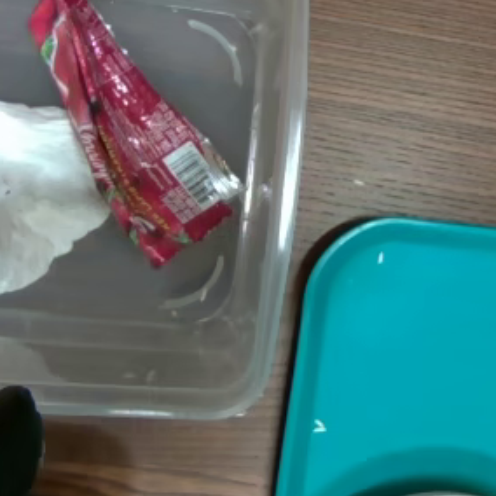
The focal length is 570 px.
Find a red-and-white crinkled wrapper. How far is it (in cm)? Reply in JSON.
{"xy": [168, 187], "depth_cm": 27.9}
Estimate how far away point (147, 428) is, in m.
0.302
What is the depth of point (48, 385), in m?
0.293
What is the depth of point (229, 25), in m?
0.294
